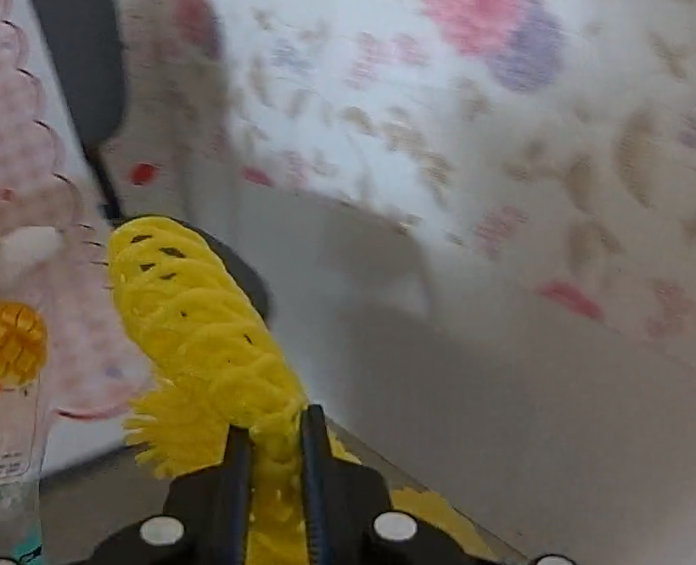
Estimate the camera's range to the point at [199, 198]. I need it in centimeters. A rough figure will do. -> Estimated at 95 cm.
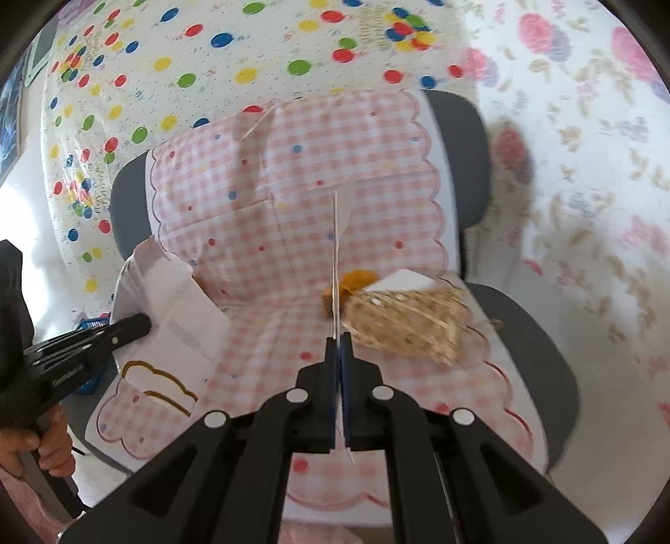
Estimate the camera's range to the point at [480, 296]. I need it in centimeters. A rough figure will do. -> Estimated at 37 cm.
